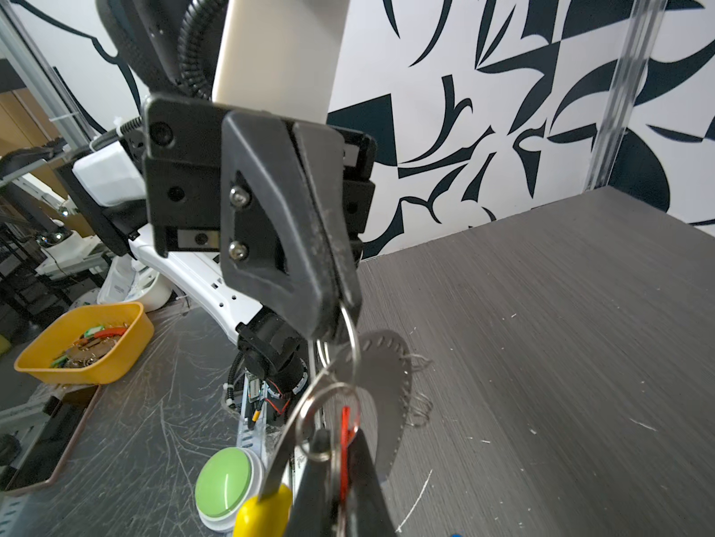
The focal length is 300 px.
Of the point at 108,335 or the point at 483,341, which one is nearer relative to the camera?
the point at 483,341

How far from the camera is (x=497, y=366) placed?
1.481ft

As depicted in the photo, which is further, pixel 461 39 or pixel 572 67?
pixel 572 67

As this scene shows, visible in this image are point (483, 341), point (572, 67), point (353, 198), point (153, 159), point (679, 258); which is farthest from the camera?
point (572, 67)

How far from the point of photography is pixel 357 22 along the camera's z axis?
1.661 feet

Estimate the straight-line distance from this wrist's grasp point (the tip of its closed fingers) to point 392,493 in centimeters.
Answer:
33.2

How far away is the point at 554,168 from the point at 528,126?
13.8cm

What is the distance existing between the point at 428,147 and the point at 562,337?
16.31 inches

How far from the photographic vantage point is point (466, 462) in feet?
1.206

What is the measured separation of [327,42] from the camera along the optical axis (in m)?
0.121

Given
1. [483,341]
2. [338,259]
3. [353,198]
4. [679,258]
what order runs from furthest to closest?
[679,258] → [483,341] → [353,198] → [338,259]

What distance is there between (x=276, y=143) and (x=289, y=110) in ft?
0.131

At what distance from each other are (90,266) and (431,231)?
109.4 centimetres

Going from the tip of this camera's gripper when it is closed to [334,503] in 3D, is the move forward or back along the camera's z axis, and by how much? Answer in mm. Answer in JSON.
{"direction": "back", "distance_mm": 31}

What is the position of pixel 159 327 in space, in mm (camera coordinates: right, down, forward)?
(-445, 124, 645)

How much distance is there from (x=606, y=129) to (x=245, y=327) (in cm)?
83.9

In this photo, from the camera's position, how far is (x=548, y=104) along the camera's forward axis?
2.160 feet

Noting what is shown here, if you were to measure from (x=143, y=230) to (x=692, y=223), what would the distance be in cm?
95.0

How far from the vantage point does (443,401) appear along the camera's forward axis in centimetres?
42.7

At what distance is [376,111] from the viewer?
0.592 metres

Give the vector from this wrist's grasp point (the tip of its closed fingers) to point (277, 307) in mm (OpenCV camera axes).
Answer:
(-19, -39, 5)

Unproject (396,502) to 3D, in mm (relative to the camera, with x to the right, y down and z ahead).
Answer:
(43, 253, 349)

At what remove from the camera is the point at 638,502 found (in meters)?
0.321

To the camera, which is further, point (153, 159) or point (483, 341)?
point (483, 341)

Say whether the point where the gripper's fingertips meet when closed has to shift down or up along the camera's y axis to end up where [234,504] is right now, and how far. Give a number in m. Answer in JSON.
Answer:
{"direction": "down", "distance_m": 0.211}

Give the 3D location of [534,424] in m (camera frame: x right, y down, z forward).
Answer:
(0.218, 0.181, 0.388)

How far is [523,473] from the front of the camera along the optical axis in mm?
352
